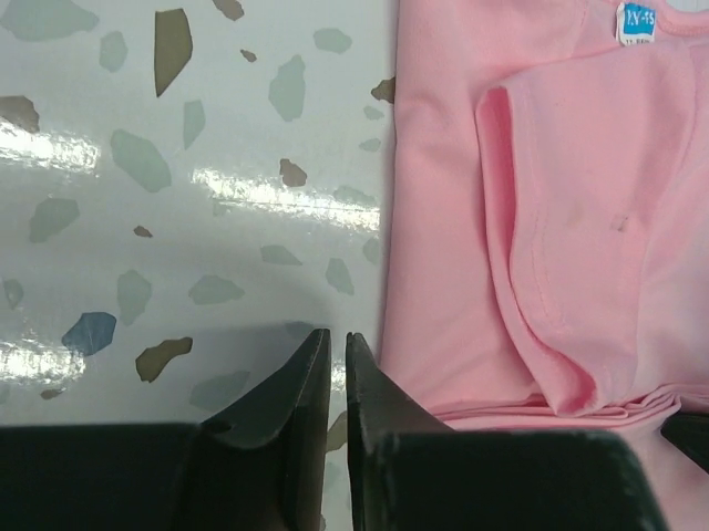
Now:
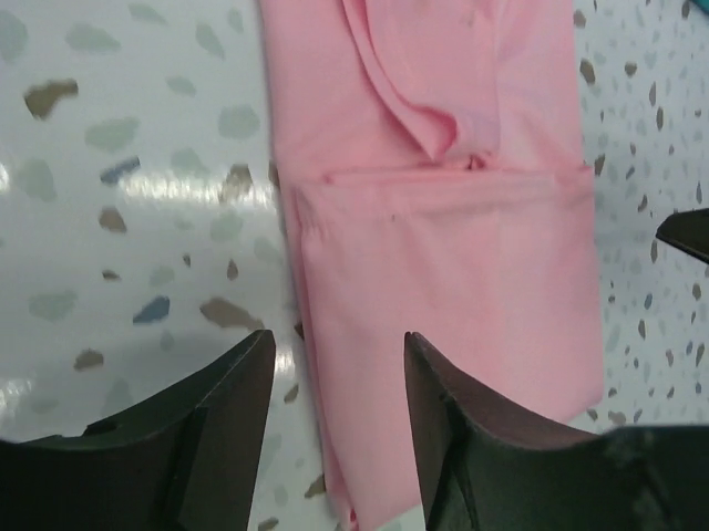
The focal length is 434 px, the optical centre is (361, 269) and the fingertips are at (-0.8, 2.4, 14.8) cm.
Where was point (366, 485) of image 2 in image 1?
out of view
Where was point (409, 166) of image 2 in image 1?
[518, 402]
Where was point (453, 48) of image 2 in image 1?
[597, 262]
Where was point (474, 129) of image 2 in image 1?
[612, 390]
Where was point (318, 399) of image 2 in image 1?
out of view
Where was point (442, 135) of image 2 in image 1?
[570, 383]
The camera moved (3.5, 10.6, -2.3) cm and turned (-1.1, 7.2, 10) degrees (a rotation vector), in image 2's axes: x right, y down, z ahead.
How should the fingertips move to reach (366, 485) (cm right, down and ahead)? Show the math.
Same point in image 1: out of view, so can't triangulate
Depth by eye ≈ 21.6 cm
Right of the camera ≈ 0.2 cm
Down from the camera ≈ 10.9 cm
Offset = (right, down, depth) − fingertips = (0.2, 10.9, 21.6) − (-0.8, 2.4, 14.8) = (1.0, 8.5, 6.8) cm
Would the fingertips close on that exact spot? no
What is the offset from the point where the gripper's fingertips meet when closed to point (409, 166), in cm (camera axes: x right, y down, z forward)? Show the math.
Same point in image 1: (518, 402)
Lens distortion: small
Corrected for the turn = (518, 402) rotated by (1.1, -7.2, -10) degrees = (477, 365)
Shift in y = 365 − 166 = 199 px
Pixels from centre = 365 − 269 = 96 px
Depth = (focal length × move down − pixels from centre × move ahead) ÷ shift = (434 × 10.6 − 96 × (-2.3)) ÷ 199 = (4600.4 − (-220.8)) ÷ 199 = 4821.2 ÷ 199 = 24.2 cm
Right of the camera = (x − centre x) × depth ÷ focal length = (409 − 361) × 24.2 ÷ 434 = 2.7 cm
Down from the camera = (y − centre y) × depth ÷ focal length = (166 − 269) × 24.2 ÷ 434 = -5.7 cm
Offset = (right, down, depth) − fingertips = (2.7, -5.7, 24.2) − (-0.8, 2.4, 14.8) = (3.5, -8.1, 9.4) cm
Would the fingertips close on that exact spot? no
